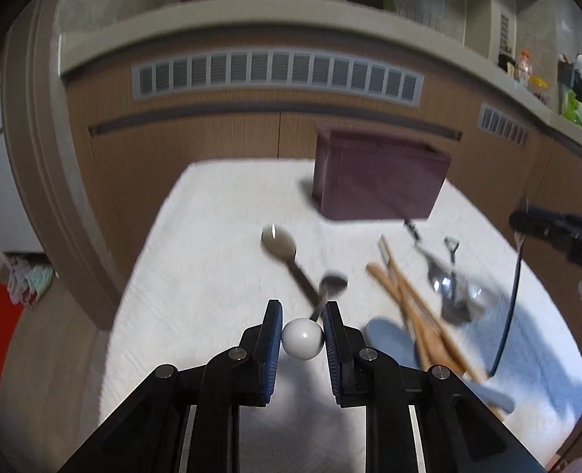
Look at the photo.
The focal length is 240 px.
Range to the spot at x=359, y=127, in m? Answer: 0.45
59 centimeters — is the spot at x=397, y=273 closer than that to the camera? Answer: yes
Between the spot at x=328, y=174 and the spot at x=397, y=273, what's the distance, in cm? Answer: 14
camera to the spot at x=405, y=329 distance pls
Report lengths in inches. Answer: 7
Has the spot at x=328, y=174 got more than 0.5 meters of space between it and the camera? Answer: no
